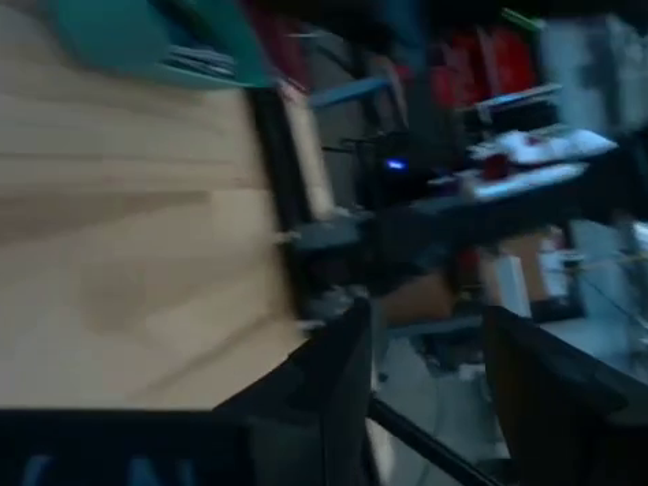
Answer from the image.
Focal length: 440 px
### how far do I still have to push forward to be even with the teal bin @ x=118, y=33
Approximately 21.5 centimeters.

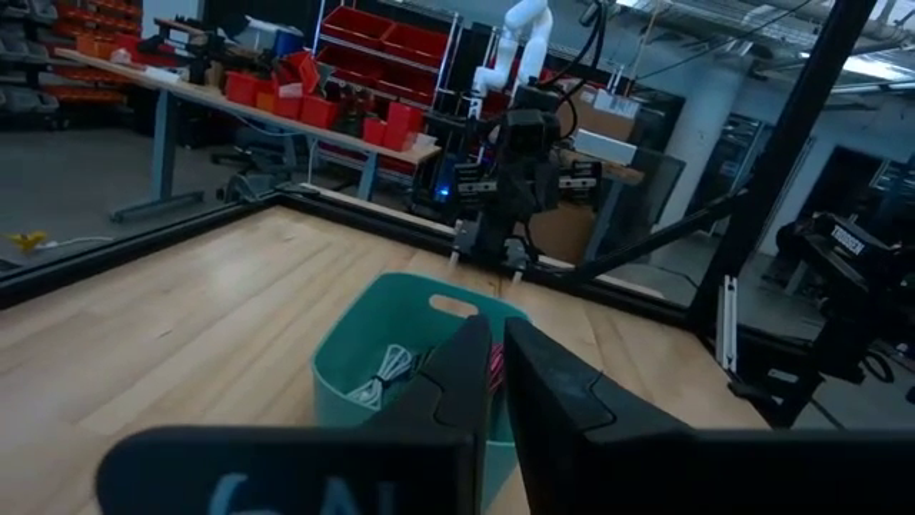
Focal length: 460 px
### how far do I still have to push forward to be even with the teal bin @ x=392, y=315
Approximately 29.3 centimeters.

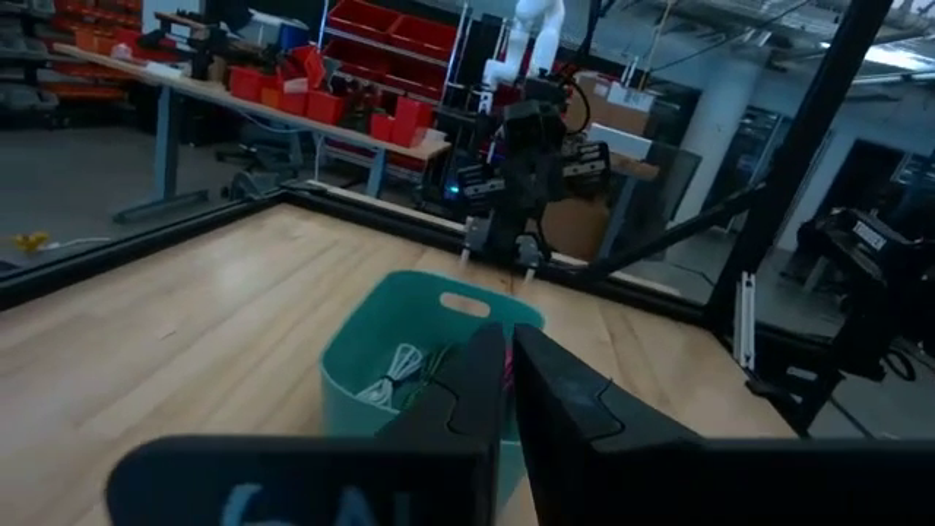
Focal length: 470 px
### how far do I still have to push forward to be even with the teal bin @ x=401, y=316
Approximately 29.4 centimeters.

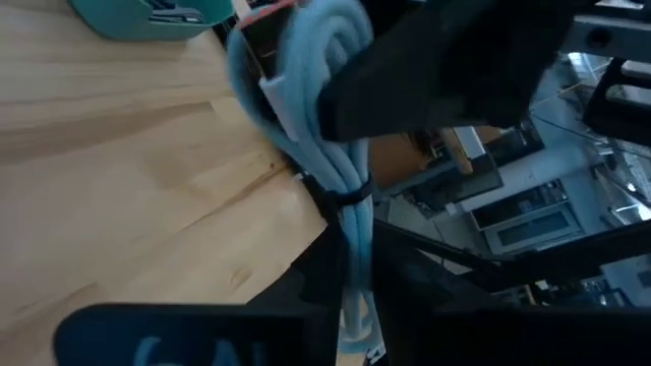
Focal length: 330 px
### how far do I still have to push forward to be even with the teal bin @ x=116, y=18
Approximately 29.0 centimeters.

